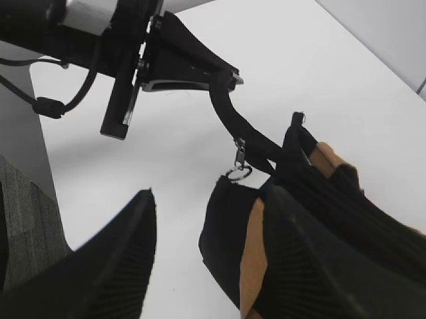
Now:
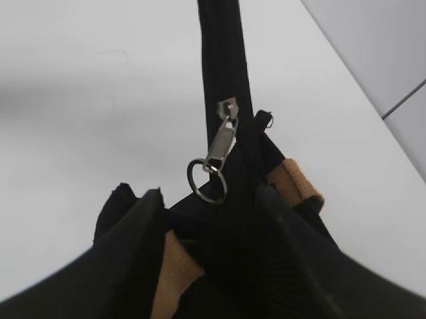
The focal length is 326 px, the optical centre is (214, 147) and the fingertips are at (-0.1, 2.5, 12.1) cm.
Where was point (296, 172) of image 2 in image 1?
[326, 151]
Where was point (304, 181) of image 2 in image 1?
[333, 156]
